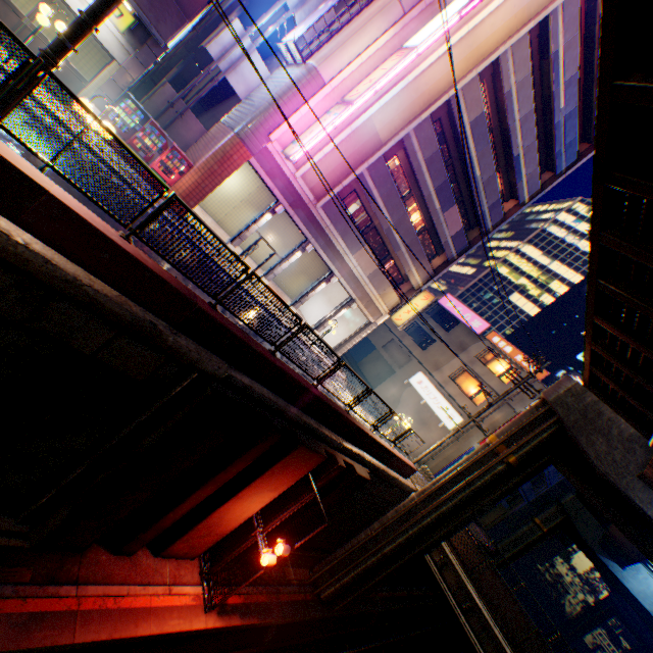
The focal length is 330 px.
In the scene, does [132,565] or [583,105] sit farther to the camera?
[583,105]

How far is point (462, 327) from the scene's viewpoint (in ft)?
105

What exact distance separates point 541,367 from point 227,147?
18.9 meters

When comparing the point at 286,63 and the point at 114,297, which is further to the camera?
the point at 286,63

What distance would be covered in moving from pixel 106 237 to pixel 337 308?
18.2 metres

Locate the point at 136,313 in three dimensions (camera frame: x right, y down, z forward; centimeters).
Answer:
(-367, -25, 630)

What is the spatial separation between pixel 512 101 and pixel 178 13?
17.4 m

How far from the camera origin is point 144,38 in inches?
469

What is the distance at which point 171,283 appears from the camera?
666 centimetres

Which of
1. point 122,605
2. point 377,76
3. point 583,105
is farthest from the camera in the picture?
point 583,105

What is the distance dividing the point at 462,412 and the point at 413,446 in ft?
16.7

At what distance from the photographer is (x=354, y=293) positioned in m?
22.5

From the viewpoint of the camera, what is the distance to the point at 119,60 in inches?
468

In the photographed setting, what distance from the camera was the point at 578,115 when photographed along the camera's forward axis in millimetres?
22531

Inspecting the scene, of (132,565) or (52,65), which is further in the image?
(132,565)

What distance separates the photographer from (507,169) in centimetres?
2273

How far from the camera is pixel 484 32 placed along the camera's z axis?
16031mm

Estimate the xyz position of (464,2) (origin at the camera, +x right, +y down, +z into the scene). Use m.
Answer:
(5.83, -13.65, 13.76)

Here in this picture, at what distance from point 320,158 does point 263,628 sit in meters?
20.3

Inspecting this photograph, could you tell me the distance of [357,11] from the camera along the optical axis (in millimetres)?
15258

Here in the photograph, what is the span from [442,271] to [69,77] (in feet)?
72.7

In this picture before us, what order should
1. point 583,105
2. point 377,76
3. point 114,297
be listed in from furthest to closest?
point 583,105 > point 377,76 > point 114,297

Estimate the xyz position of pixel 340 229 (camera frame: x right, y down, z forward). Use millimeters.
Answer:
(801, -5666, 18984)
